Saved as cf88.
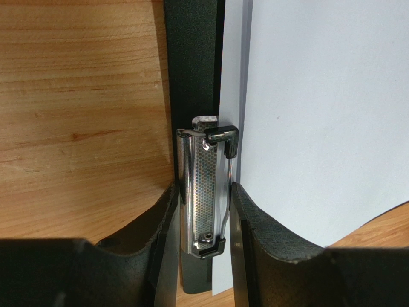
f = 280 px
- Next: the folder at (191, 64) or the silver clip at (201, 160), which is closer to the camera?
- Looks like the folder.
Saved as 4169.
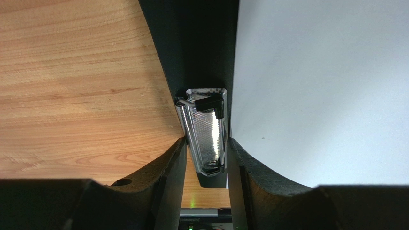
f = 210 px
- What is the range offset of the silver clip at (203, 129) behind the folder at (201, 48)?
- by 3.8 centimeters
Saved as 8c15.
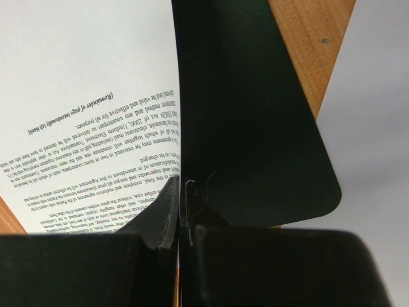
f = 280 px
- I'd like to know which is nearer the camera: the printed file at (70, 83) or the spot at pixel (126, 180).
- The printed file at (70, 83), by the look of it.
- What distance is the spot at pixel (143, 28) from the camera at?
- Looks like 11.9 centimeters.
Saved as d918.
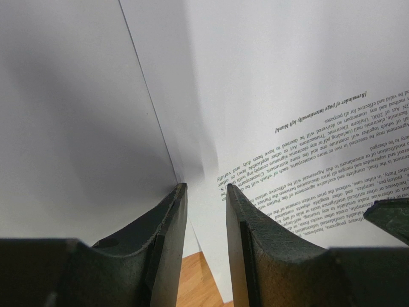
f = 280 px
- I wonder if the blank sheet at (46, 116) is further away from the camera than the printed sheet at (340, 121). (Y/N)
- N
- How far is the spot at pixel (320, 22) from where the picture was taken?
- 14.1 centimeters or so.
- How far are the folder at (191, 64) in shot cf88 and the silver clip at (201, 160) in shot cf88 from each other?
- It comes to 4.6 centimeters.
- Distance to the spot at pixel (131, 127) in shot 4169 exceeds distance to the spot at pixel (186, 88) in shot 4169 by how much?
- I'd say 3.7 centimeters.
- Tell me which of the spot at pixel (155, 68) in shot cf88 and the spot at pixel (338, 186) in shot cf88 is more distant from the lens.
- Farther: the spot at pixel (338, 186) in shot cf88
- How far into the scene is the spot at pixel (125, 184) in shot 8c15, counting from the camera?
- Maybe 16.3 centimeters.
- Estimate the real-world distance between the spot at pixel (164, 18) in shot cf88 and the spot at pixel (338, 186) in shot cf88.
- About 19.0 centimeters apart.
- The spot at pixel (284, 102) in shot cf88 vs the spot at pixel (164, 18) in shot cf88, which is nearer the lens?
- It's the spot at pixel (164, 18) in shot cf88.
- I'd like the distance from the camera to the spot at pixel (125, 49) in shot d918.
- Estimated at 9.6 centimeters.
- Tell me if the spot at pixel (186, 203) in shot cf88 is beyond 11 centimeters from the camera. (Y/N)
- Y
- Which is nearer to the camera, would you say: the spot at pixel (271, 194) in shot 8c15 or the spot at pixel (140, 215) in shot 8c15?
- The spot at pixel (140, 215) in shot 8c15 is nearer.
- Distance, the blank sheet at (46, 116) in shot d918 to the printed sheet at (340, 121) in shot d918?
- That's roughly 15.9 centimeters.
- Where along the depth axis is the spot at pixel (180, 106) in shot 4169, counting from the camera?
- 11.6 centimeters from the camera.
